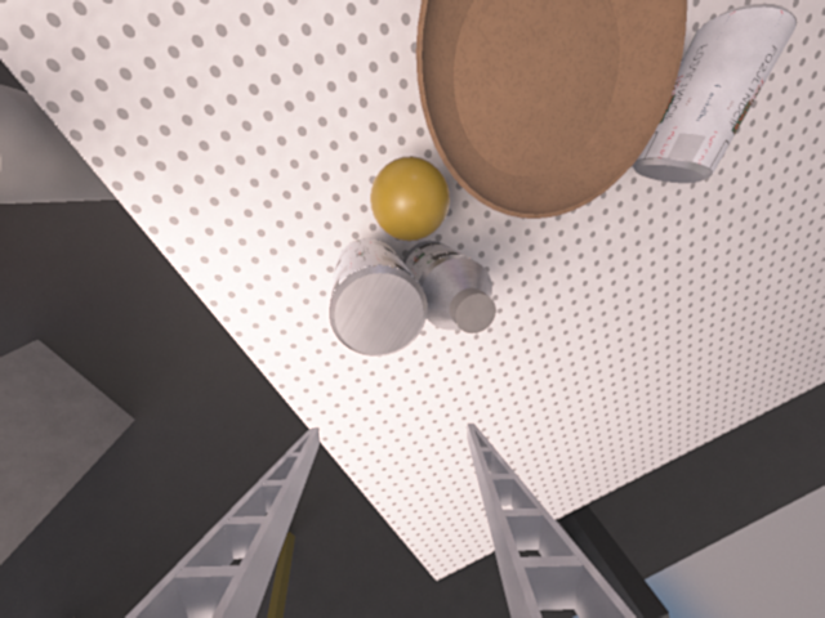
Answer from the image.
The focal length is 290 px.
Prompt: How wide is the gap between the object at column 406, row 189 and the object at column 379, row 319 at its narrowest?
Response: 11 millimeters

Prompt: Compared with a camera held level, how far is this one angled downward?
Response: 65 degrees

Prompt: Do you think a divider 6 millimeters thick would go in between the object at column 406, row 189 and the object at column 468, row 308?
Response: yes

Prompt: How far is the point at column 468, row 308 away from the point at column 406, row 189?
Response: 100 millimeters

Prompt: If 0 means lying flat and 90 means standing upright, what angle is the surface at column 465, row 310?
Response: 1 degree

